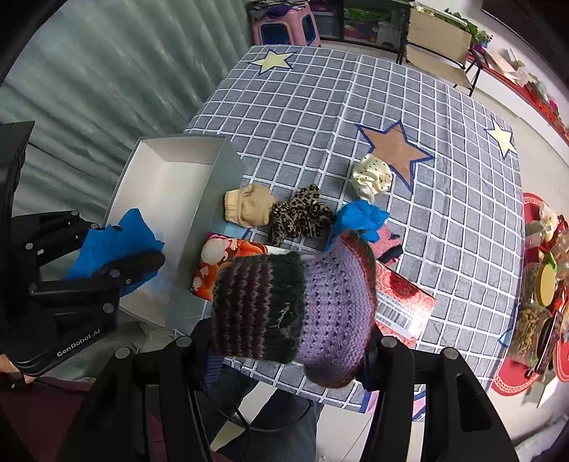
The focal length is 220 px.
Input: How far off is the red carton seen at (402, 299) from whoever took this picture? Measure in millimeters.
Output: 159 millimetres.
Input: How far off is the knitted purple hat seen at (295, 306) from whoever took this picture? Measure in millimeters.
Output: 75 millimetres.
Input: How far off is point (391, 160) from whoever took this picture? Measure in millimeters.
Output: 334 millimetres.
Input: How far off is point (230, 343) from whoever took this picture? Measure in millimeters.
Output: 77 millimetres.
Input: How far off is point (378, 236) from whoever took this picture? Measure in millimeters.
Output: 245 millimetres.
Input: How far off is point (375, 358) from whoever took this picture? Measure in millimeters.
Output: 75 millimetres.
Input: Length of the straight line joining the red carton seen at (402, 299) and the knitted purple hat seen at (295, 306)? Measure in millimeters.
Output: 127 millimetres.
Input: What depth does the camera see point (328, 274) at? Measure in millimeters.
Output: 82 millimetres.
